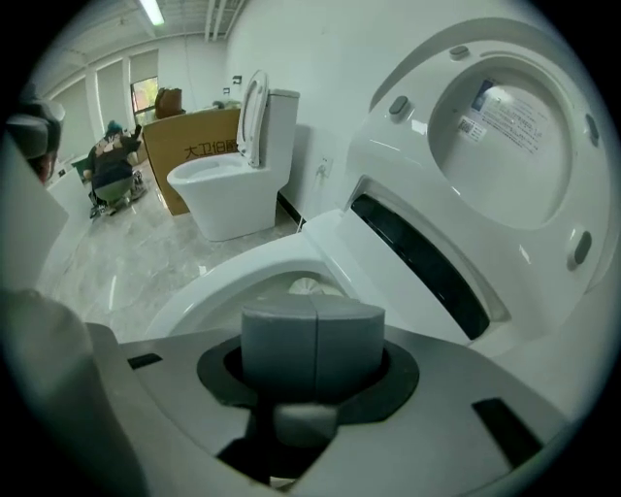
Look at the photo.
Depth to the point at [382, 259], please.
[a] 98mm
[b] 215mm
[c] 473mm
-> [b]
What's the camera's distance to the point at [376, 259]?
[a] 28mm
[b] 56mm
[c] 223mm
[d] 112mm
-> [c]
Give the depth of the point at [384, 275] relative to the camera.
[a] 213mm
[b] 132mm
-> [a]
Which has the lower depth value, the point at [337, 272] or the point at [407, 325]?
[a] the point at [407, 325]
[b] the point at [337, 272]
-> [a]
